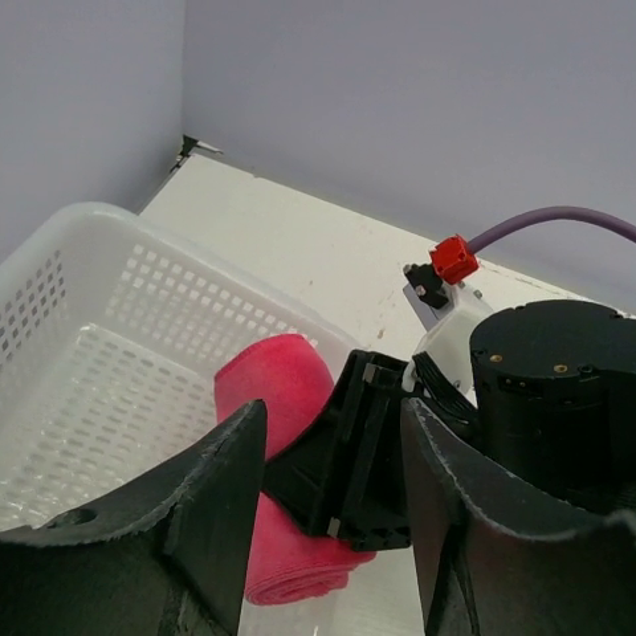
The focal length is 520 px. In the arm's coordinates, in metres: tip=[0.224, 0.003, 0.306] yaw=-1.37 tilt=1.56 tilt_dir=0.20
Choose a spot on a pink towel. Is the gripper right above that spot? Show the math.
Pink towel: pixel (294, 566)
Spot straight below the gripper: (263, 568)
Error right in the picture ≈ 0.015 m
Error up in the picture ≈ 0.000 m
Picture right, in the arm's axes = (cos(yaw), sin(yaw)) = (cos(-1.37), sin(-1.37)) = (0.199, -0.980)
Picture up, in the arm's axes = (-sin(yaw), cos(yaw)) = (0.980, 0.199)
Move = error right × picture right + error up × picture up = 0.015 × (0.199, -0.980) + 0.000 × (0.980, 0.199) = (0.003, -0.015) m
Goal = tip + move = (0.224, 0.003) + (0.003, -0.015) = (0.227, -0.012) m
Distance to move = √(0.003² + (-0.015)²) = 0.015 m
Lined up (within 0.02 m)? 0.015 < 0.02, so yes
